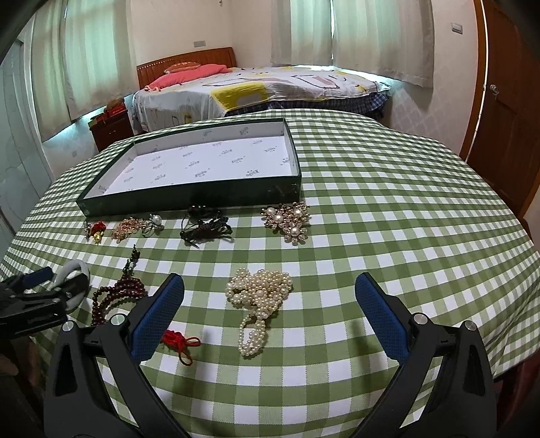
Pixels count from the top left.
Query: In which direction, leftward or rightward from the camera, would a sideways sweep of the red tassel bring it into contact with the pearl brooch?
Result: Rightward
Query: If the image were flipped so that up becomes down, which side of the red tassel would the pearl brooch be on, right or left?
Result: Right
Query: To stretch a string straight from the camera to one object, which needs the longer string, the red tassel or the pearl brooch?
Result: The pearl brooch
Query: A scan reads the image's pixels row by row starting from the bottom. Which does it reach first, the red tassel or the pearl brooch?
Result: The red tassel
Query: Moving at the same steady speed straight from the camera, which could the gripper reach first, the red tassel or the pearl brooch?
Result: The red tassel
